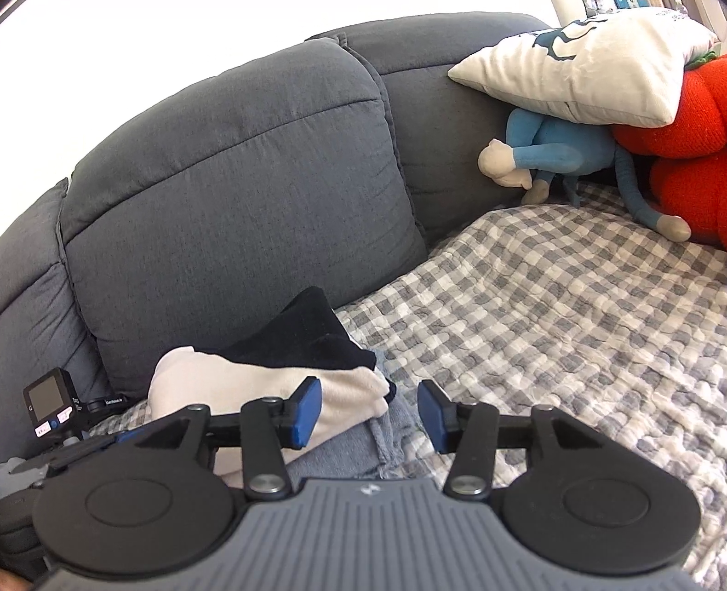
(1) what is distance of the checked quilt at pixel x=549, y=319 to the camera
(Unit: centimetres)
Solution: About 29.2 centimetres
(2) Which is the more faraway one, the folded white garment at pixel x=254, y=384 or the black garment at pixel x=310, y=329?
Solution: The black garment
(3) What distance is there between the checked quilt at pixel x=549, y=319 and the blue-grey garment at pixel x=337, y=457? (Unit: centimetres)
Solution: About 22.8 centimetres
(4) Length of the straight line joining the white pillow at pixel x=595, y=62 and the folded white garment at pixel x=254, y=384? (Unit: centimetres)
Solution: About 48.6 centimetres
